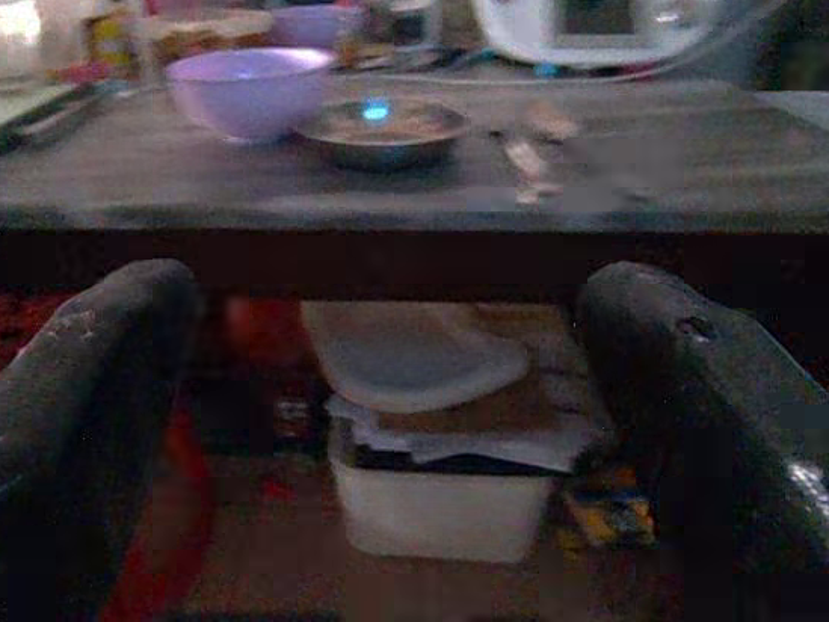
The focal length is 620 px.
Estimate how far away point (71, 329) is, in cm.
7.2
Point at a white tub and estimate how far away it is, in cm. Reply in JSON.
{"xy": [444, 477], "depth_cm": 77.0}
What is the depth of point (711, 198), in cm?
38.6
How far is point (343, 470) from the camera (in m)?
0.79
